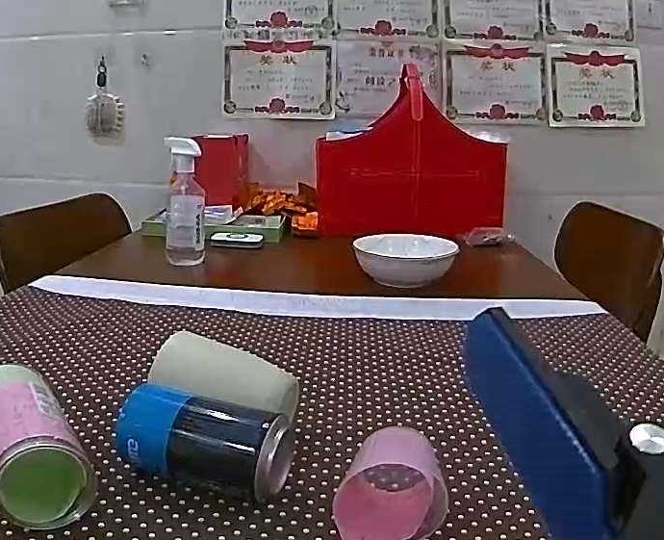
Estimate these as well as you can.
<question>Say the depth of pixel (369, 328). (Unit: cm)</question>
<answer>The depth is 74.2 centimeters.</answer>
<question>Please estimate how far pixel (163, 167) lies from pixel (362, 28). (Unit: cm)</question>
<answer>approx 61.1 centimeters</answer>
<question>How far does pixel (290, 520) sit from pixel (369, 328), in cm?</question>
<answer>Looks like 38.3 centimeters.</answer>
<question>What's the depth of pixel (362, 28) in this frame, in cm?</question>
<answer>135.2 centimeters or so.</answer>
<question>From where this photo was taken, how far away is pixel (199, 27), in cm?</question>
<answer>135.5 centimeters or so.</answer>
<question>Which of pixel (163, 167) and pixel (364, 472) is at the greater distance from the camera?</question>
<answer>Pixel (163, 167), it's more distant.</answer>
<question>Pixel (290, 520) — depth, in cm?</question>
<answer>Estimated at 37.9 centimeters.</answer>
